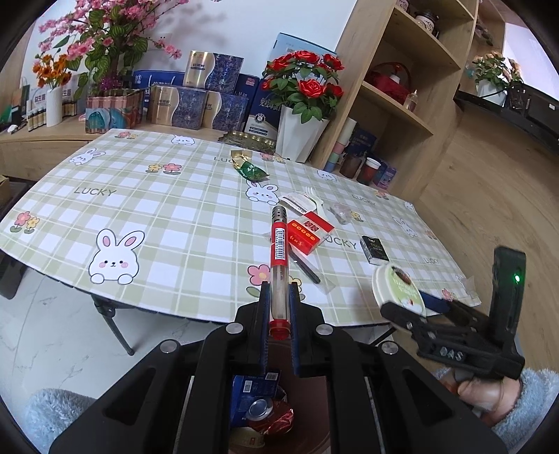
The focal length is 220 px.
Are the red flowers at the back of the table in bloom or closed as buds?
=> The red flowers are in bloom.
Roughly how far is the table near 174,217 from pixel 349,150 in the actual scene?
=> 0.933 m
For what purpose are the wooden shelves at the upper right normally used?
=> Storing or displaying items
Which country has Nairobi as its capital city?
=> Nairobi is the capital city of Kenya.
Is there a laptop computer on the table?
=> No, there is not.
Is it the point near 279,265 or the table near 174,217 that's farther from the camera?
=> the table
